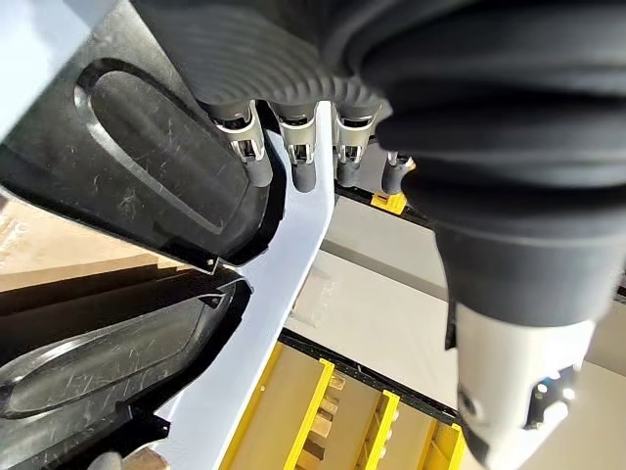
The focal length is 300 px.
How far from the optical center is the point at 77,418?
262 millimetres

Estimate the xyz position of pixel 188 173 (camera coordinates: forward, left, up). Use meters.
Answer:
(0.281, 0.120, 0.073)

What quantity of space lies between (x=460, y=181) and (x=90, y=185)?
9.30 inches

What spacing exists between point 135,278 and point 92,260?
43mm

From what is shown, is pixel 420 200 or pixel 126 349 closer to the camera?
pixel 420 200

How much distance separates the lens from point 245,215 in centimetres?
38.5

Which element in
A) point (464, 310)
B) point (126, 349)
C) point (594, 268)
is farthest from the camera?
point (126, 349)

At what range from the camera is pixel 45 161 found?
0.590 feet

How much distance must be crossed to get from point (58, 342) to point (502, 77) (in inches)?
10.64

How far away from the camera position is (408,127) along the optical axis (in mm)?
65

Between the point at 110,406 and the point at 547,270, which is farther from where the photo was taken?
the point at 110,406

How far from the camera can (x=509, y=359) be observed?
0.078 m

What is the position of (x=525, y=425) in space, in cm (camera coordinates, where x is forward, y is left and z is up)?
(8.9, -6.0, -5.0)

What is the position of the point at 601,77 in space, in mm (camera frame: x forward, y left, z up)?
(47, -44, 27)

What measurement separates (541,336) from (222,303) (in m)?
0.396

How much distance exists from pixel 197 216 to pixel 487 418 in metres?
0.292

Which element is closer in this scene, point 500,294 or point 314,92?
point 500,294

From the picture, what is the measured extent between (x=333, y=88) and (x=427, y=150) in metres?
0.042

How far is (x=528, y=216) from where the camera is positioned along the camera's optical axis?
57 millimetres

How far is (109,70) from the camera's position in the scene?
0.632 ft

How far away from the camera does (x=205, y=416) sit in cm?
40.2

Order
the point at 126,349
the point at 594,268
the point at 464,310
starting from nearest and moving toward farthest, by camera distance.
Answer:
the point at 594,268 → the point at 464,310 → the point at 126,349

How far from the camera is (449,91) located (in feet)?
0.187
